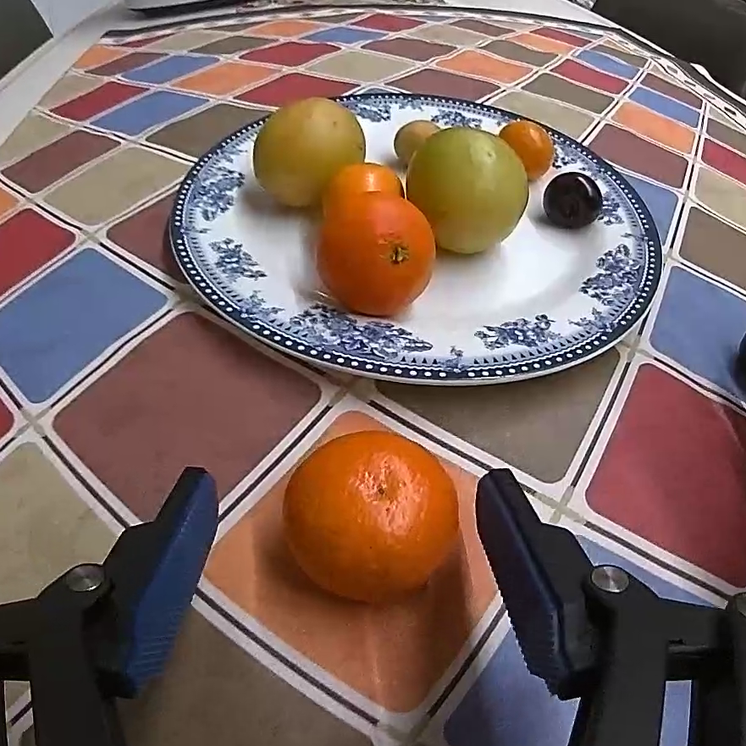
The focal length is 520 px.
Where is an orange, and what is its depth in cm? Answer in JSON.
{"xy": [368, 509], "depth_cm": 10.3}
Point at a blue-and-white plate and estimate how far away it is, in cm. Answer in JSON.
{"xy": [533, 306], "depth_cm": 18.1}
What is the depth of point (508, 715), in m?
0.10
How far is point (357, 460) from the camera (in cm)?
11.0
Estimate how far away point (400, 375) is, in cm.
15.1
